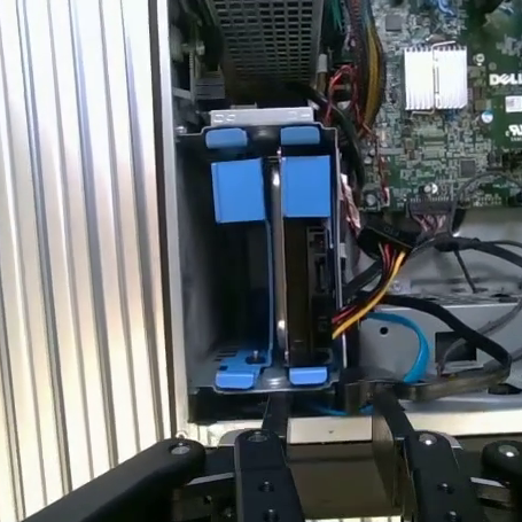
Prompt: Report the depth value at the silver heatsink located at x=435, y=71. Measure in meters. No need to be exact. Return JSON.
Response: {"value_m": 0.32}

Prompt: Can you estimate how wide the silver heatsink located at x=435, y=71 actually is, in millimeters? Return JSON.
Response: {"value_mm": 45}

